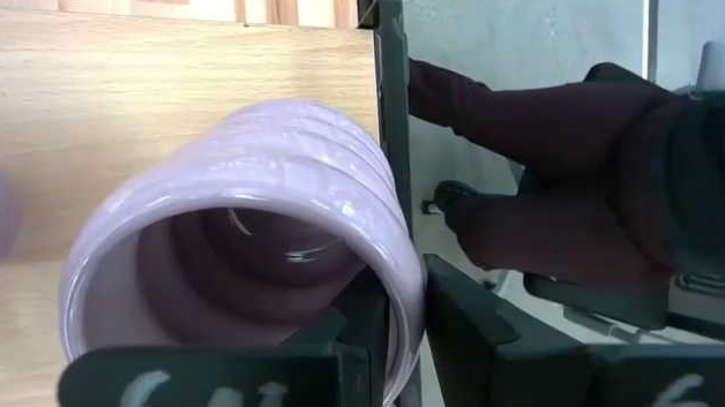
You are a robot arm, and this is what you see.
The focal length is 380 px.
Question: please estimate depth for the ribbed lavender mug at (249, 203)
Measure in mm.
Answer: 76 mm

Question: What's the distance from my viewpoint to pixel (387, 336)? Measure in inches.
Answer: 3.3 in

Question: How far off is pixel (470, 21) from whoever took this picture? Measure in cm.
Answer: 128.3 cm

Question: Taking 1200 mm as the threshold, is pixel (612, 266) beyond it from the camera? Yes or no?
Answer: no

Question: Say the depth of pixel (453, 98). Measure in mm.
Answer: 920 mm

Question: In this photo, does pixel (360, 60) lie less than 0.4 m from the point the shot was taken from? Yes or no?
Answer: yes

